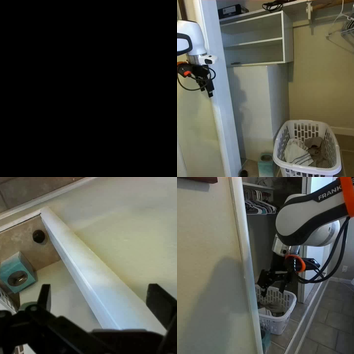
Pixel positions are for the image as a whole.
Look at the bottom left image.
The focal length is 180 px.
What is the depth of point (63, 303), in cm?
66.0
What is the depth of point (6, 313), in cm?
10.9
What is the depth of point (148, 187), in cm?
59.3
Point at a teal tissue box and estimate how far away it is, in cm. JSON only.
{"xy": [11, 267], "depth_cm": 74.7}
